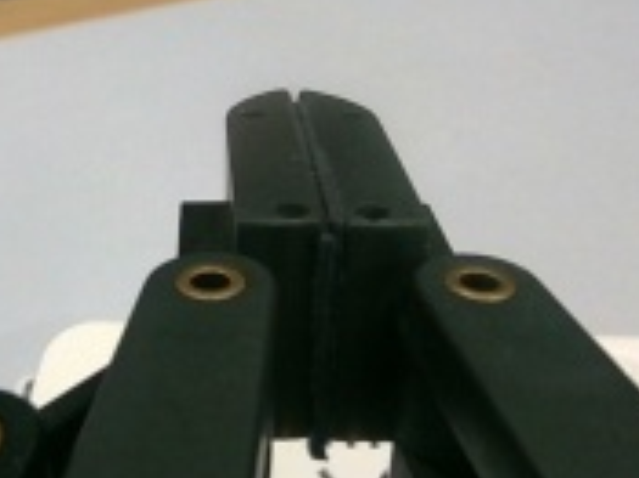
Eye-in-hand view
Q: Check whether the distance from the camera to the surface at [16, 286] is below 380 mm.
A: yes
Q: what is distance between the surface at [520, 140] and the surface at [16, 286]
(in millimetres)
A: about 254 mm
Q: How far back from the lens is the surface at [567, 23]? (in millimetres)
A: about 525 mm
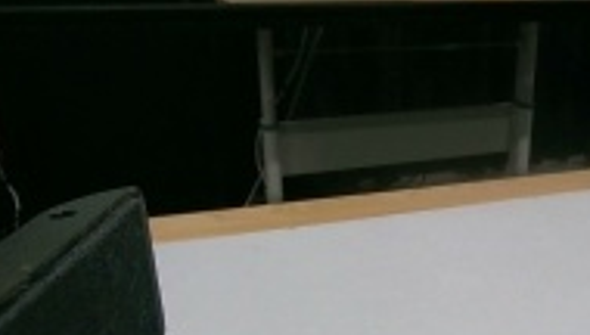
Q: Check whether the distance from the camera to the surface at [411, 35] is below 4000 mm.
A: yes
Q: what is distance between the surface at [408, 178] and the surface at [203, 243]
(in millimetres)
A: about 1849 mm
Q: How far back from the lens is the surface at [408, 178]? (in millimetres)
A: about 2293 mm
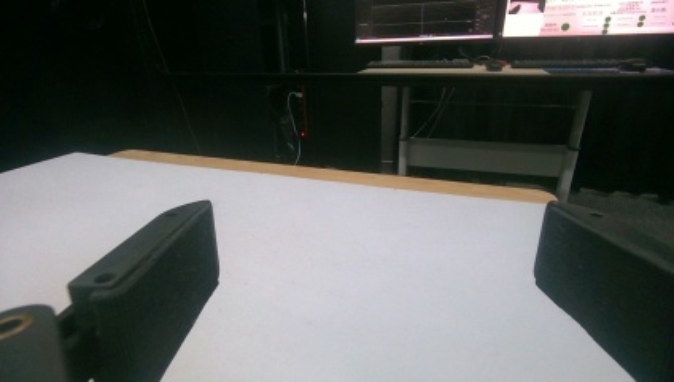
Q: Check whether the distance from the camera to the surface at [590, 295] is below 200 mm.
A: yes
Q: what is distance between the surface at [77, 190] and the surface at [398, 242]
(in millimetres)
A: about 421 mm
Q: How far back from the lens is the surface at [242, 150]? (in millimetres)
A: about 1678 mm
